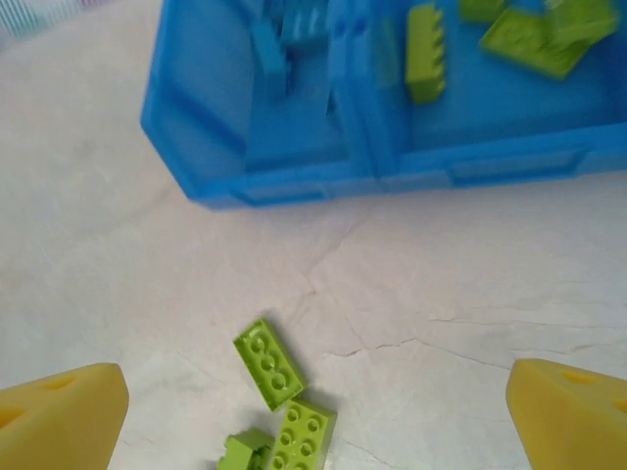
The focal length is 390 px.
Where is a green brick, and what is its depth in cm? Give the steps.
Pixel: (267, 362)
Opposite edges: (247, 329), (290, 398)
Size in pixels = √((290 - 247)² + (398 - 329)²) = 81 px
Actual size ≈ 6.2 cm
Distance = focal length · actual size / size in pixels = 390 · 6.2 / 81 = 29.9 cm
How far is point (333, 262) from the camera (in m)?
0.301
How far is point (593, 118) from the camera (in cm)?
24.9
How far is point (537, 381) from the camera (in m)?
0.082
